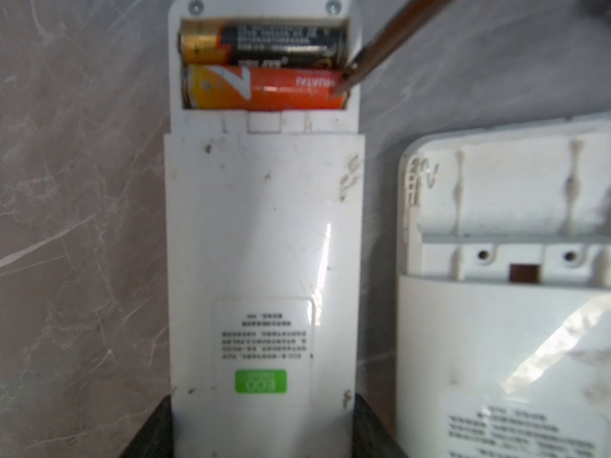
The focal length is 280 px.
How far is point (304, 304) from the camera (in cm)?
8.1
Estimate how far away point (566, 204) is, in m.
0.068
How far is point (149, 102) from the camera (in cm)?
12.1
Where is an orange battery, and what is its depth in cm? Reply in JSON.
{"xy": [218, 87], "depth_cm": 7.6}
